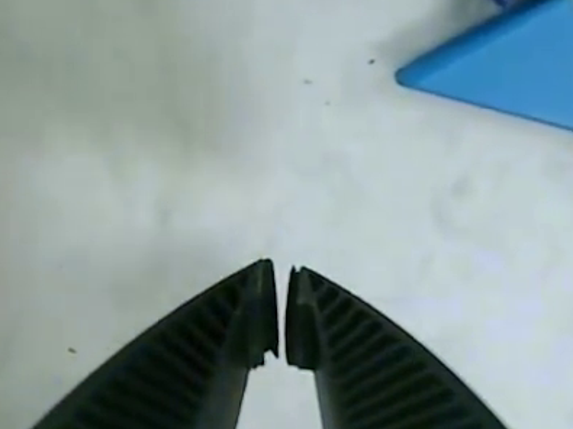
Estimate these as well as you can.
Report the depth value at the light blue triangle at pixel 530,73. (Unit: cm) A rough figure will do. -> 12 cm
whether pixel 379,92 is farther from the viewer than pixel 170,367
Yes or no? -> yes
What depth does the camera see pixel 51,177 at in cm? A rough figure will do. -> 15 cm
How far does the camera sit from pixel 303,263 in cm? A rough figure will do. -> 16 cm
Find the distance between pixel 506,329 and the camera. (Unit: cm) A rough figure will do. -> 16 cm
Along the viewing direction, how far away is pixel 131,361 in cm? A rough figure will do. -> 10 cm
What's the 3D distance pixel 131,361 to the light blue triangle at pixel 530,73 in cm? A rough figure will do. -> 9 cm
